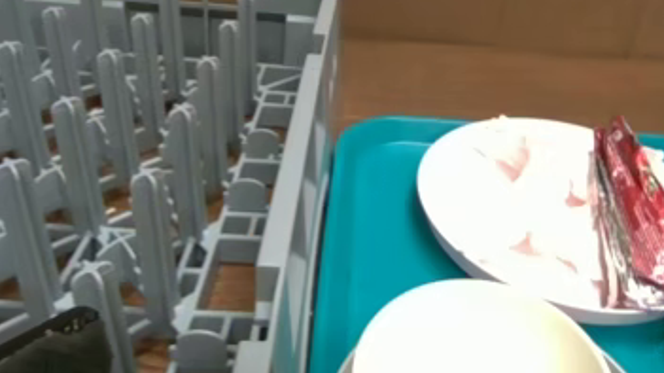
> is the teal tray at (381,252) left of the jaws
yes
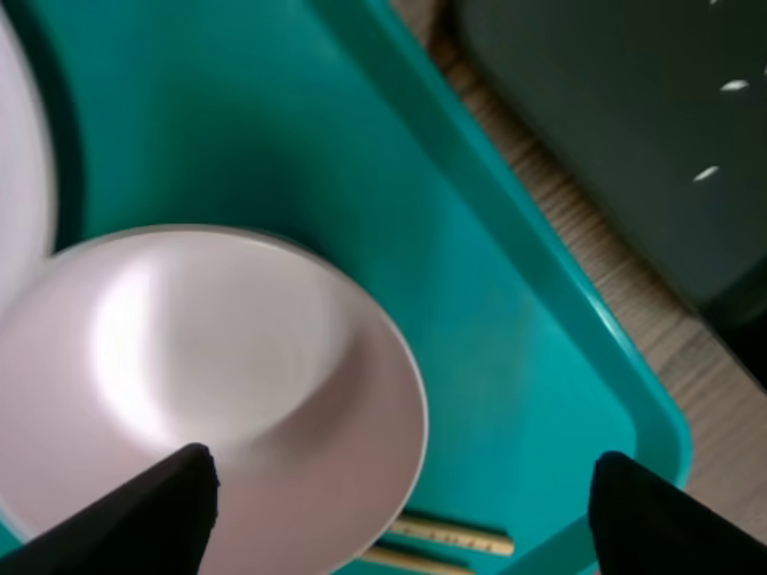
> is the small white bowl at (189,334) left of the jaws
yes
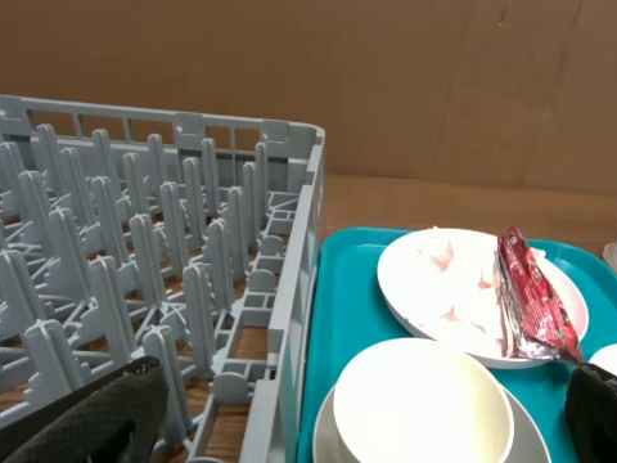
> is the plate at (420,297) left of the jaws
no
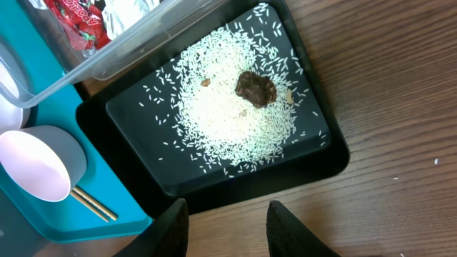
> is the pale pink bowl at (43,161) left of the jaws
yes
